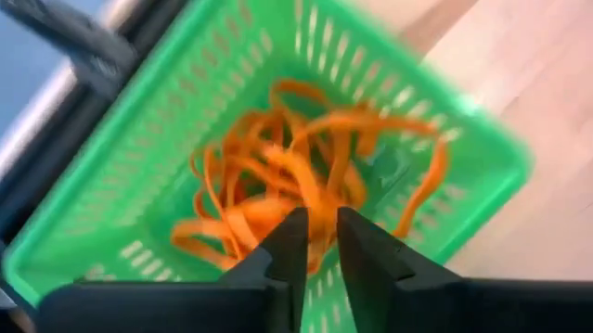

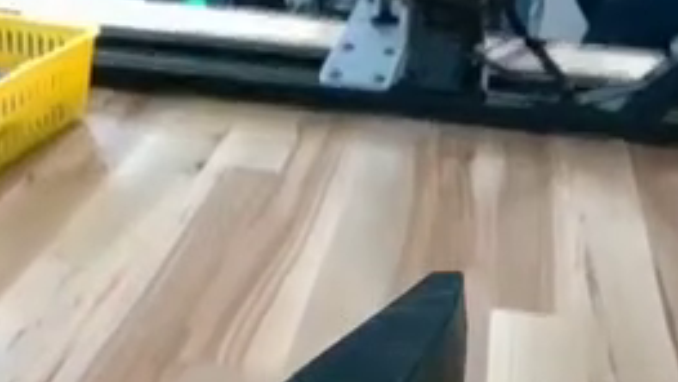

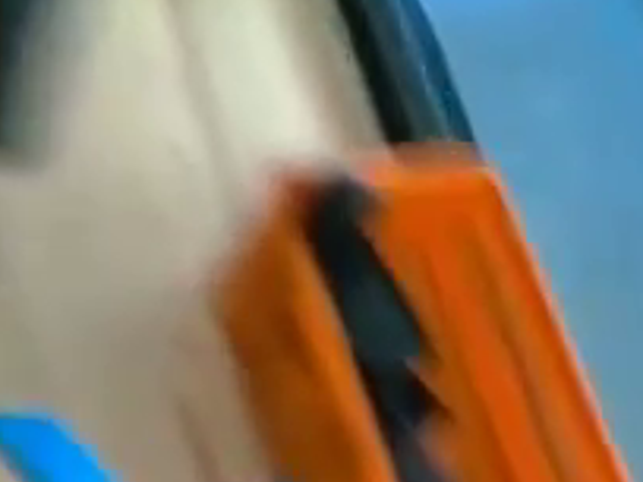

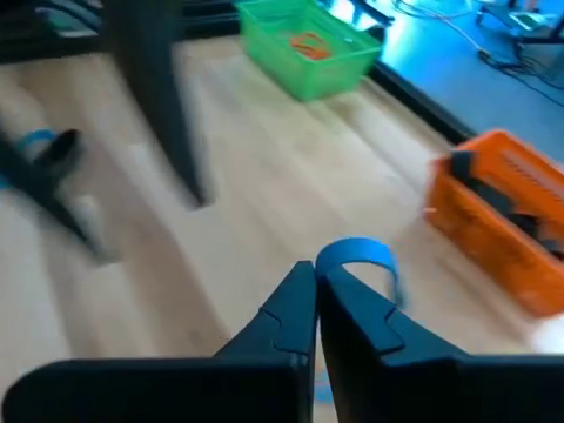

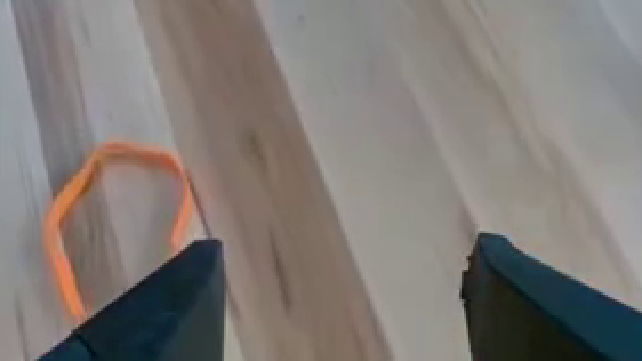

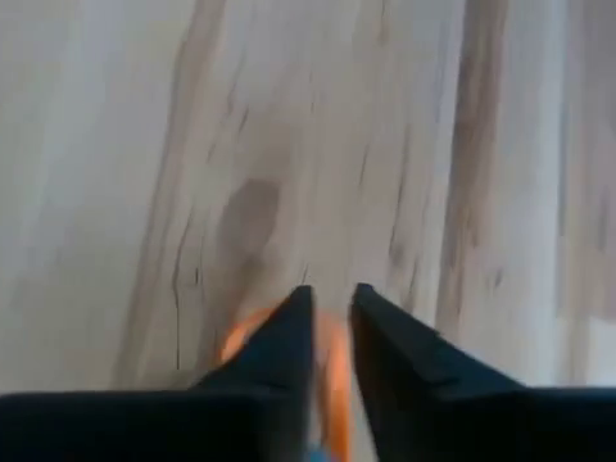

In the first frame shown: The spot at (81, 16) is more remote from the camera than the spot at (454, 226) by 4.3 centimeters.
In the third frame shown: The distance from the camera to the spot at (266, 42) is 43.4 centimeters.
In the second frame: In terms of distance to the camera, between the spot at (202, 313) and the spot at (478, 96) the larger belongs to the spot at (478, 96).
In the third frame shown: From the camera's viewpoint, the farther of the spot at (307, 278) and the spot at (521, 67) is the spot at (521, 67).
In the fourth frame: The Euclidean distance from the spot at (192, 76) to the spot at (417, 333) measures 43.4 centimeters.
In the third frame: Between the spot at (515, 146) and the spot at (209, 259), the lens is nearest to the spot at (209, 259).
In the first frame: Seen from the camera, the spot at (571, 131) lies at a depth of 13.5 centimeters.
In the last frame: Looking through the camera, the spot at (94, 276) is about 11.8 centimeters away.
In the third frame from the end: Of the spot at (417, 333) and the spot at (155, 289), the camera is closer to the spot at (417, 333).
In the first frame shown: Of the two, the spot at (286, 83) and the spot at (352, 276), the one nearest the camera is the spot at (352, 276).
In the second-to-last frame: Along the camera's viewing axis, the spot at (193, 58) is 26.8 centimeters out.
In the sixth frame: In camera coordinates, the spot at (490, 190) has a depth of 14.9 centimeters.
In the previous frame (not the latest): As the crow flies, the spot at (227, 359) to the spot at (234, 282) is 2.4 centimeters.
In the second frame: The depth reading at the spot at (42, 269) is 43.9 centimeters.
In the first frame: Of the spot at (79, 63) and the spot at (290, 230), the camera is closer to the spot at (290, 230).
